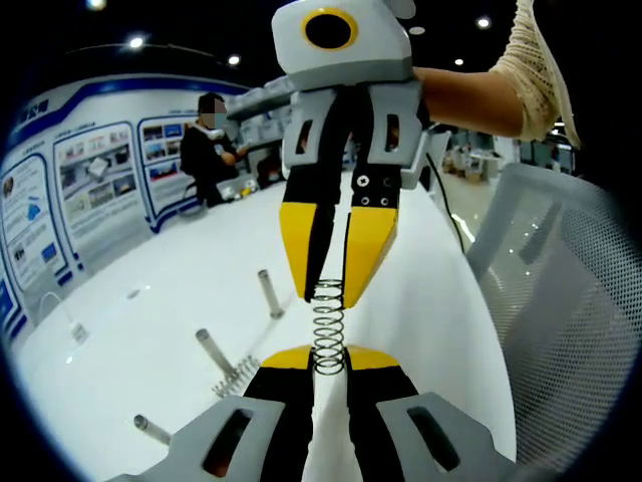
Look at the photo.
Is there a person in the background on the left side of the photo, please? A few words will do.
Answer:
Yes, there is.
Find which of the point at column 223, row 90 and the pins at column 269, row 292 lies farther from the camera.
Answer:
point at column 223, row 90
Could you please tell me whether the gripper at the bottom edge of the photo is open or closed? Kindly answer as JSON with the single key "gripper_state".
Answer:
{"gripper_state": "closed"}
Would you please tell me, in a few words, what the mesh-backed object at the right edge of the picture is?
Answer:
A grey chair
